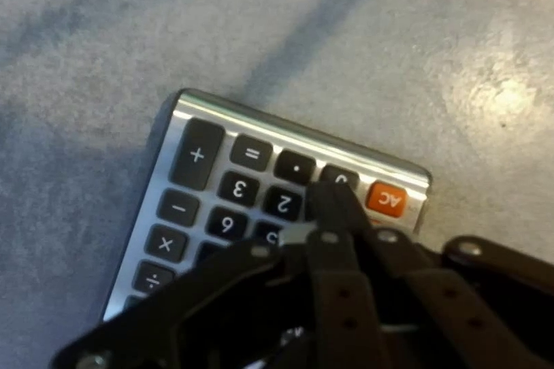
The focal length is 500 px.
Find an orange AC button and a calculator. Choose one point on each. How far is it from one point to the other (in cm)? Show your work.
Orange AC button: pixel (388, 197), depth ≈ 18.6 cm
Calculator: pixel (239, 160), depth ≈ 18.7 cm
Offset in the image plane ≈ 5.7 cm
Depth offset = 18.7 − 18.6 = 0.1 cm
Straight-line distance = √(offset in the image plane² + depth offset²) = √(5.7² + 0.1²) = 5.7 cm
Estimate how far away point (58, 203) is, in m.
0.201
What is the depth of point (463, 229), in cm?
19.9
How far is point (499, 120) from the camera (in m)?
0.197
